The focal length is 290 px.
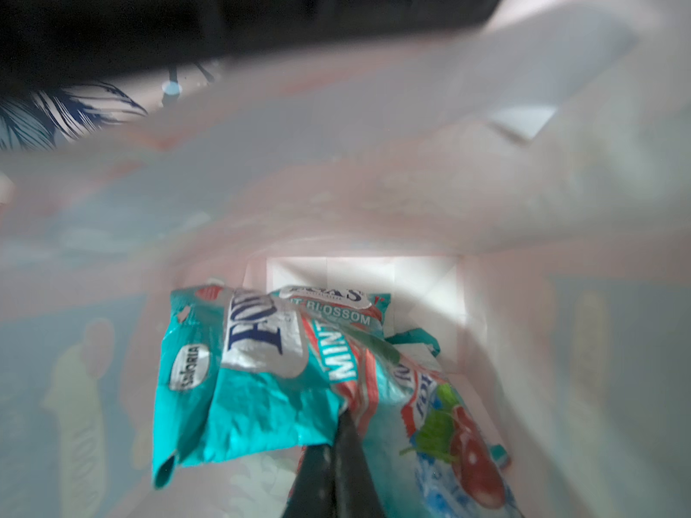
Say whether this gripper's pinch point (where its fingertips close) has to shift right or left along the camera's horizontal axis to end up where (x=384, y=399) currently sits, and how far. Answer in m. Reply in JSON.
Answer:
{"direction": "right", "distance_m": 0.019}

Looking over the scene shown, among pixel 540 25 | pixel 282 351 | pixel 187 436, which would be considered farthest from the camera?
pixel 282 351

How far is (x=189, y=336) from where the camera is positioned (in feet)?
0.312

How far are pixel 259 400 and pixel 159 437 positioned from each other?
1.01 inches

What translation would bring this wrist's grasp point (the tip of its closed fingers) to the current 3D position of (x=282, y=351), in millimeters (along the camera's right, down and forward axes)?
(-16, -20, 1)

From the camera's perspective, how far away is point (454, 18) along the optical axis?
4.7cm

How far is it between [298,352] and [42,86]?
0.089 m

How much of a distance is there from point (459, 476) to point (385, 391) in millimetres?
33

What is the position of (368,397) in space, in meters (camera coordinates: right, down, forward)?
(0.008, 0.045, 0.101)

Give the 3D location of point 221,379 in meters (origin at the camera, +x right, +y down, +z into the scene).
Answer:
(-0.036, 0.033, 0.084)

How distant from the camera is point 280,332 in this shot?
0.102m

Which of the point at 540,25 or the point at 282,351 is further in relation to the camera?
the point at 282,351

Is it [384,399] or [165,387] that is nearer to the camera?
[165,387]

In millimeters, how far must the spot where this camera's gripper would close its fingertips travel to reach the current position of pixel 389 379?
28

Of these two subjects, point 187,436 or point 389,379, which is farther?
point 389,379

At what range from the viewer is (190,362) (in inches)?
3.47

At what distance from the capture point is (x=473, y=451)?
0.351 feet

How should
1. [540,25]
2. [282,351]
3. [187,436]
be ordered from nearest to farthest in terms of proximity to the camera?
[540,25] → [187,436] → [282,351]

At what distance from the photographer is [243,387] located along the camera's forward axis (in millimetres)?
83

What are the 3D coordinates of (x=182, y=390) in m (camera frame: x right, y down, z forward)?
(-0.046, 0.035, 0.081)

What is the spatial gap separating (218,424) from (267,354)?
23mm

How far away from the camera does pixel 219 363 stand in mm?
89

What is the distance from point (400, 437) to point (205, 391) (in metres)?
0.065

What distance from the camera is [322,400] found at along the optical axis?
0.086 metres

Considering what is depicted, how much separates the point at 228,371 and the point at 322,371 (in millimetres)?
29

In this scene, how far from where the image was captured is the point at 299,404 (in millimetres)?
82
